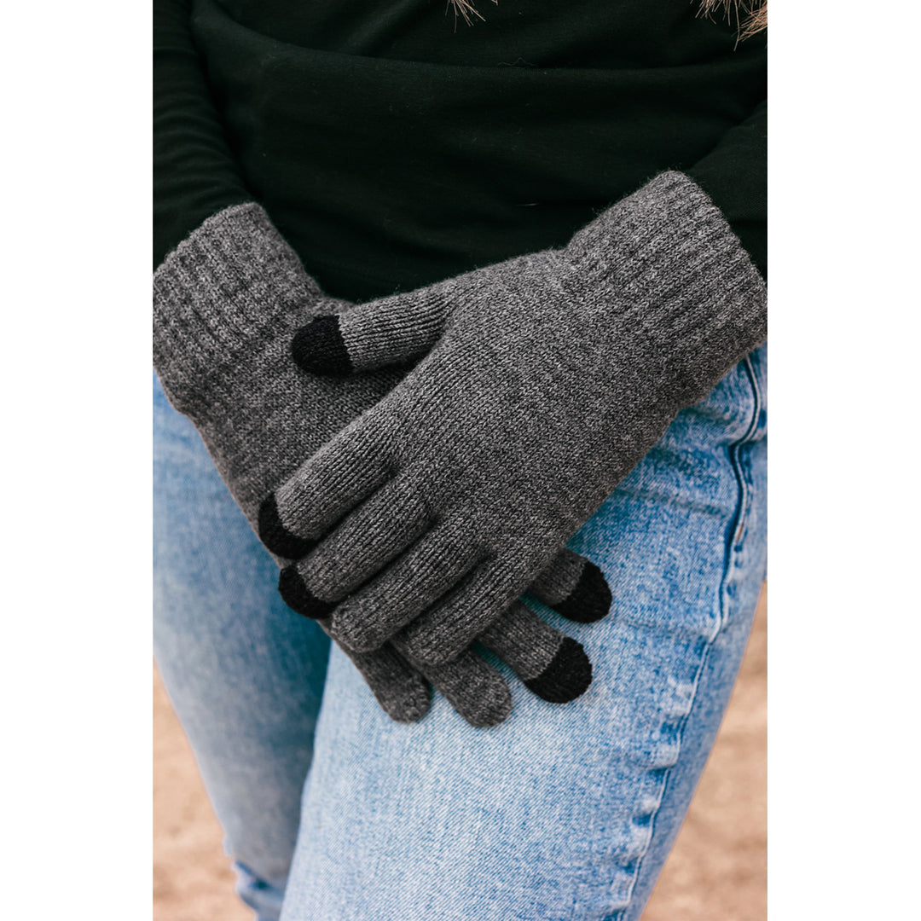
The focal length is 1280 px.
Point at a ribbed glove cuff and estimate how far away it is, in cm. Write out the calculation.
Pixel: (676, 279)
Opposite edges: (621, 202), (733, 362)
Span in pixels = √((733 - 621)² + (362 - 202)²) = 195 px
Physical span ≈ 7.5 cm
Distance from the camera = focal length × physical span / span in pixels = 1280 × 7.5 / 195 = 49.2 cm
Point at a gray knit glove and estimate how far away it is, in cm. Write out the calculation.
Pixel: (294, 417)
Opposite edges: (172, 255), (559, 701)
Span in pixels = √((559 - 172)² + (701 - 255)²) = 590 px
Physical span ≈ 23.7 cm
Distance from the camera = focal length × physical span / span in pixels = 1280 × 23.7 / 590 = 51.4 cm
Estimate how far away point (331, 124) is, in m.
0.532
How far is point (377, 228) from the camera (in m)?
0.540
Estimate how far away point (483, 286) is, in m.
0.495
